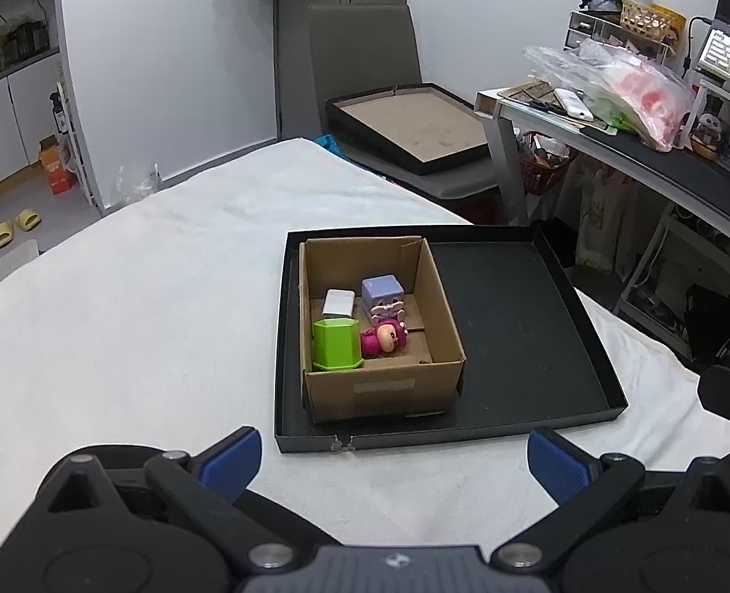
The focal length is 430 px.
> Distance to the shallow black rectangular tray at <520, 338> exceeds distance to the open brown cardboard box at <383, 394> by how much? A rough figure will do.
It's 5 in deeper.
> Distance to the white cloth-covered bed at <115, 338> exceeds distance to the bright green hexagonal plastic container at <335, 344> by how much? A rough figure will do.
It's 3 in deeper.
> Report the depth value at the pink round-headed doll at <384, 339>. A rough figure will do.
The pink round-headed doll at <384, 339> sits about 19 in away.
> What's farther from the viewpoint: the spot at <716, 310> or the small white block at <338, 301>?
The farther one is the spot at <716, 310>.
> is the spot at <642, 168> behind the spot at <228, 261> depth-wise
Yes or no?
no
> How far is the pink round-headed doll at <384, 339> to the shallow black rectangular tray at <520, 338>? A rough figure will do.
roughly 7 in
